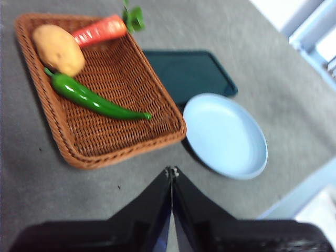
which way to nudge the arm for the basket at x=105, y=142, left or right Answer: Easy: left.
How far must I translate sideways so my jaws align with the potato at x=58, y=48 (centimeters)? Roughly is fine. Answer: Probably 17 cm left.
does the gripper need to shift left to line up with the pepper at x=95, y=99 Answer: yes
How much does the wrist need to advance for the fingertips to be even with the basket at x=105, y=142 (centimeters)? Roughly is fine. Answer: 22 cm more.
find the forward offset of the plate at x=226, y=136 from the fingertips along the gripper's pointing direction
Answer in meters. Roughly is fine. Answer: Roughly 0.35 m ahead of the tips.
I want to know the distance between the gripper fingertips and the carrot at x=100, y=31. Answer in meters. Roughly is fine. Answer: The fingertips are 0.37 m from the carrot at x=100, y=31.
